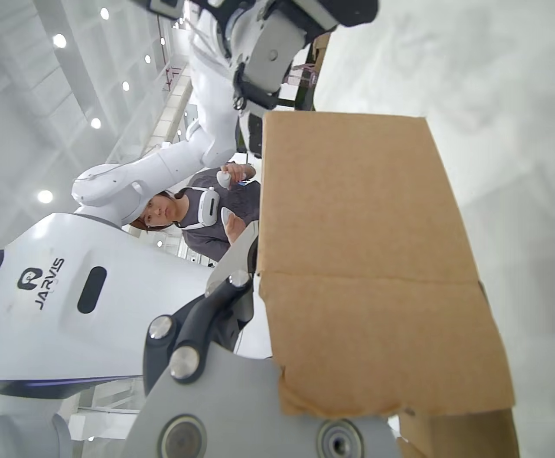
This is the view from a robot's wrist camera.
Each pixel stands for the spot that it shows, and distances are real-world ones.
(1) Based on this photo, what's the distance between the spot at (464, 248) and the spot at (217, 25)?
Solution: About 283 millimetres
(2) Distance of the spot at (254, 102) relative to the spot at (411, 146)?
Solution: About 151 millimetres
(3) For this image, is the camera closer to the spot at (464, 248) or not, when compared with the spot at (201, 189)?
Solution: Yes
(4) Distance of the spot at (251, 428) from camera < 20 millimetres?
Solution: No
(5) Please determine how far apart the spot at (251, 428) and the spot at (122, 402) are.
Solution: About 5806 millimetres
(6) For the spot at (217, 25) and the spot at (411, 146), which is farther from the camera?
Solution: The spot at (217, 25)
